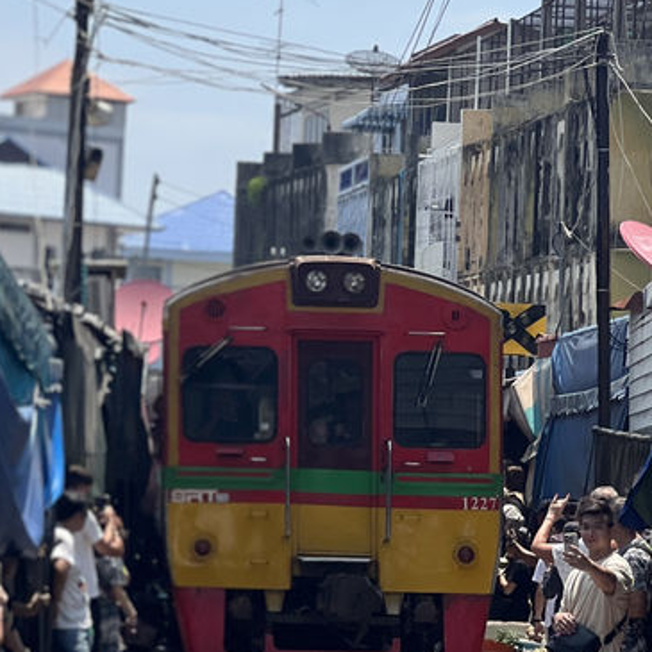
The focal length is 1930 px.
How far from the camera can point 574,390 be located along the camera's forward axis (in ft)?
48.7

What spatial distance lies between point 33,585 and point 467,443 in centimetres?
322

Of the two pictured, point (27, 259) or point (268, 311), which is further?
point (27, 259)

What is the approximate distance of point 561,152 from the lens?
1364 centimetres

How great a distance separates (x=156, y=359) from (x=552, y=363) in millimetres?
30537

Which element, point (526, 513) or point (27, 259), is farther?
point (27, 259)

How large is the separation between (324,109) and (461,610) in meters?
5.58

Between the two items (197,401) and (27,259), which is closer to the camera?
(197,401)

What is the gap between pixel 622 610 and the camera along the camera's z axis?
844 centimetres

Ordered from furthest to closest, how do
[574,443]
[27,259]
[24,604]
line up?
[27,259]
[574,443]
[24,604]

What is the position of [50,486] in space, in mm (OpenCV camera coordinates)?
(-1738, 1015, 12202)

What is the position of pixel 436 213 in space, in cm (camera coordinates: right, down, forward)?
(80, -81, 1392)

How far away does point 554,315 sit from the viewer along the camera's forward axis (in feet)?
50.3

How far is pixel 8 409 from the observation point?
10.6 m

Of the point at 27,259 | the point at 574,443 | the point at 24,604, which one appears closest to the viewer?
the point at 24,604

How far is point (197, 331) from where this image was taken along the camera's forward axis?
13.8m

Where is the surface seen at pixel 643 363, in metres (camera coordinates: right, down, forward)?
(2.10, 0.25, 12.74)

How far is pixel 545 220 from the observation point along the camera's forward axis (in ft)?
45.6

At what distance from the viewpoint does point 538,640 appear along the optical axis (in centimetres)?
1487

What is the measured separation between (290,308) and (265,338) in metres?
0.28

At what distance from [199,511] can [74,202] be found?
380 inches

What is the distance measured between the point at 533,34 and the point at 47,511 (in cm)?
474

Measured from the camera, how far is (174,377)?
13796 millimetres
